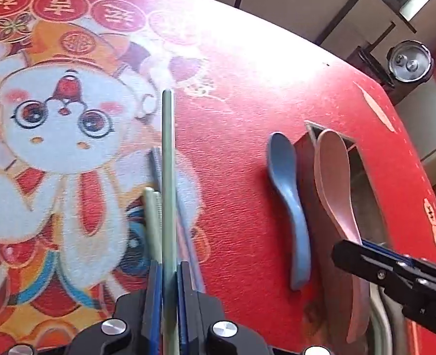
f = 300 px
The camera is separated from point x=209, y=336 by 0.076 m.
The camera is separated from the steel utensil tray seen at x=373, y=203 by 0.309 m.
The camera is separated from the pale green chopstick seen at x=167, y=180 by 0.148 m.
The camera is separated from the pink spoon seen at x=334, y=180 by 0.202 m.
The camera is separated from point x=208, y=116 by 0.293 m.
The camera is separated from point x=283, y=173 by 0.286 m.
